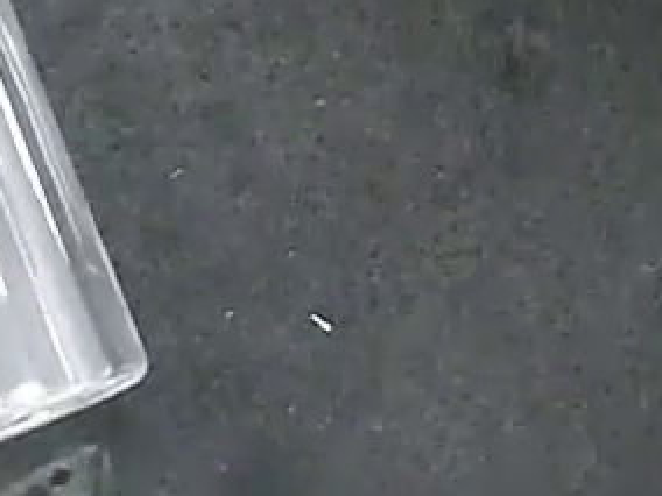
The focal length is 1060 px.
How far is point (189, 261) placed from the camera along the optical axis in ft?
0.52

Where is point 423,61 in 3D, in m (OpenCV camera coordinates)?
(0.014, -0.029, 0.170)

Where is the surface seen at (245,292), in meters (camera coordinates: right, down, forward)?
(-0.013, 0.007, 0.160)

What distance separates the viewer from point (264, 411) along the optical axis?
0.16 m

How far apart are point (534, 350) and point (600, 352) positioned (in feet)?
0.04

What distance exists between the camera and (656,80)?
0.18 metres

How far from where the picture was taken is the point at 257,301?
16.0 cm

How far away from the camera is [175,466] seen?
0.507ft

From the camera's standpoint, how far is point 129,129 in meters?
0.16

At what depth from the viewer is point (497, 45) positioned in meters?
0.17

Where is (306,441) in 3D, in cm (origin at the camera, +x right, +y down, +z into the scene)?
(-0.4, 2.9, 16.0)

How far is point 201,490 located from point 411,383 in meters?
0.04

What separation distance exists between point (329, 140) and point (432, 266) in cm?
2.5

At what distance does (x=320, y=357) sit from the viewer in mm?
162

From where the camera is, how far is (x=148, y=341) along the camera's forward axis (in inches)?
6.10

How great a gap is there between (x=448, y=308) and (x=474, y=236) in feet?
0.04
